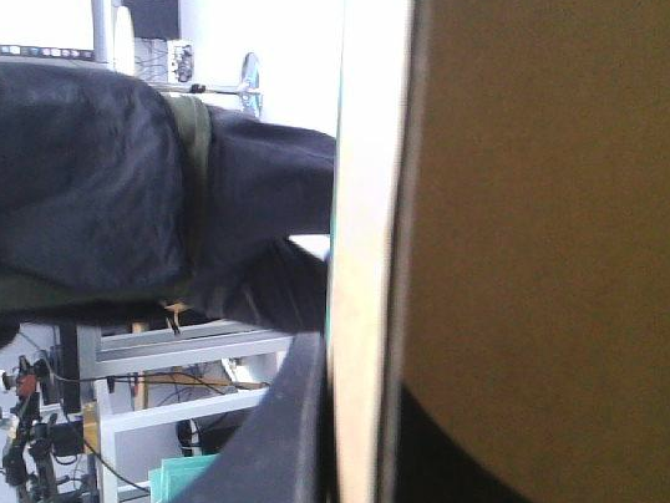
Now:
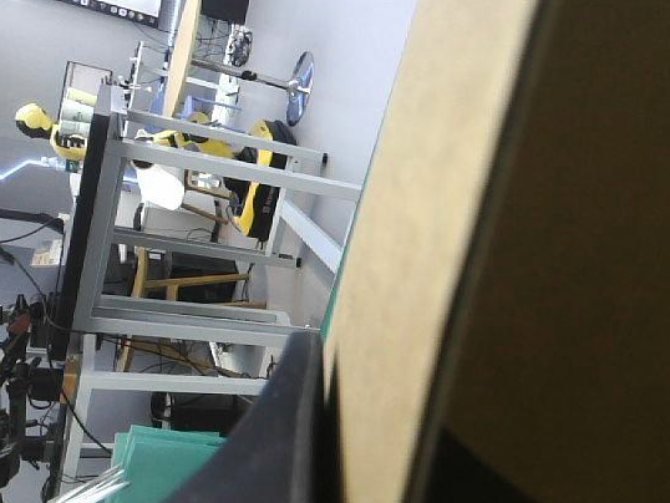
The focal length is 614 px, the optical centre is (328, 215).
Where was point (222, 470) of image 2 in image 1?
on the gripper
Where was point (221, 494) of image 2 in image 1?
on the gripper
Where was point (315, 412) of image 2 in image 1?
on the gripper
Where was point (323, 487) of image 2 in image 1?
on the gripper
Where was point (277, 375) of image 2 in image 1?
on the gripper
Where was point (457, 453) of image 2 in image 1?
on the gripper
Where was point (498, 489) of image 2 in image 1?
on the gripper
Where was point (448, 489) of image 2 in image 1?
on the gripper
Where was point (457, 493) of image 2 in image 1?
on the gripper
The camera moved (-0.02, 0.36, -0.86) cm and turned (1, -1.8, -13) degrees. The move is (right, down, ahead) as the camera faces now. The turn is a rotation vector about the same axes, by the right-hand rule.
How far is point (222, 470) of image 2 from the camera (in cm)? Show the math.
In image 1: it moves with the camera, so can't triangulate
Depth by eye ≈ 7.4 cm
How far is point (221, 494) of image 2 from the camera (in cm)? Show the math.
In image 1: it moves with the camera, so can't triangulate
Depth by eye ≈ 6.8 cm
